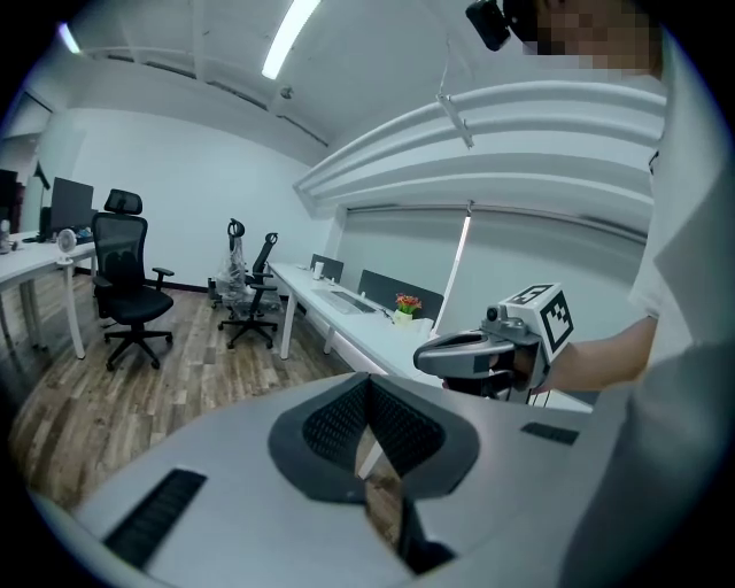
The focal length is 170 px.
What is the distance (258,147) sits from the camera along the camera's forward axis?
201.4cm

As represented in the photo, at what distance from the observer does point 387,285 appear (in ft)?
4.471

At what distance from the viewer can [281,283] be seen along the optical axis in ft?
9.295

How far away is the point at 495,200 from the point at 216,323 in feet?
9.595

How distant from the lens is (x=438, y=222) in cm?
144.1

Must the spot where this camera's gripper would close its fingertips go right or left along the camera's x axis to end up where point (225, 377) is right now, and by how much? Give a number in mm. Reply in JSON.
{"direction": "left", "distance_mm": 1088}

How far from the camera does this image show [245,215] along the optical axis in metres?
2.228

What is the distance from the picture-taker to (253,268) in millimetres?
2163

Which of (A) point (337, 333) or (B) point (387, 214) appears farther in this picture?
(A) point (337, 333)

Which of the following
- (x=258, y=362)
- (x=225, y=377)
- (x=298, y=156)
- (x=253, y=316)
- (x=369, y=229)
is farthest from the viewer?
(x=298, y=156)

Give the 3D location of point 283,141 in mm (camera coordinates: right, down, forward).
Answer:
(-1436, -2504, 2220)

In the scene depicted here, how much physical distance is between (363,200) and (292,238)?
151.9cm

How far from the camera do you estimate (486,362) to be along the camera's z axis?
0.501 ft

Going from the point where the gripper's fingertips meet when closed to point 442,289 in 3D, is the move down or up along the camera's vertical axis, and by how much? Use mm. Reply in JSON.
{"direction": "up", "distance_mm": 55}

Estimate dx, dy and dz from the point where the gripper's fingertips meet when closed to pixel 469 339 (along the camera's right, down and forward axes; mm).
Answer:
(128, 13, 101)

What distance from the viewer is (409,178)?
4.866 ft

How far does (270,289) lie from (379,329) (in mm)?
1082

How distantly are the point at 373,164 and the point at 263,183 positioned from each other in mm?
1852

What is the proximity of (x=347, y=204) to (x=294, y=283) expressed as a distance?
1.479 meters

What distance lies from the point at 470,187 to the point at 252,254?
295.2 centimetres

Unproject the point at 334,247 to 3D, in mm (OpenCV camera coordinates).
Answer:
(-504, -642, 2537)

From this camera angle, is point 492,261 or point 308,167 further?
point 308,167

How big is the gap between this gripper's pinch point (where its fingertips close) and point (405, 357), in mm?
598

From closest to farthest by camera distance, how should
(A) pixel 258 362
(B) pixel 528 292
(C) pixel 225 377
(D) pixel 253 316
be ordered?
(B) pixel 528 292 < (C) pixel 225 377 < (A) pixel 258 362 < (D) pixel 253 316

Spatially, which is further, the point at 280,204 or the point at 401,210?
the point at 280,204

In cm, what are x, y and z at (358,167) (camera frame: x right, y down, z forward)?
(-10.0, -129.3, 160.0)

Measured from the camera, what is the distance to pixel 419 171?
1.335 meters
